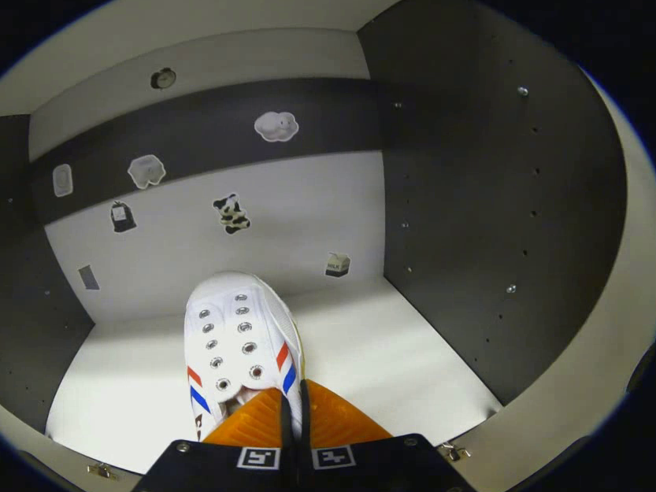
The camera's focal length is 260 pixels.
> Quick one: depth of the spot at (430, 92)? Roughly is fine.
About 17 centimeters
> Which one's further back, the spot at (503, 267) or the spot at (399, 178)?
The spot at (399, 178)
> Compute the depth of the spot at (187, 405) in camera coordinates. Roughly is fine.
About 16 centimeters
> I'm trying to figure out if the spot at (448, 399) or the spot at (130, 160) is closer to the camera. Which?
The spot at (448, 399)
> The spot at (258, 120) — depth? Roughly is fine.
About 24 centimeters
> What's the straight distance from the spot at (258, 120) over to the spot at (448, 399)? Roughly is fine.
About 37 centimeters
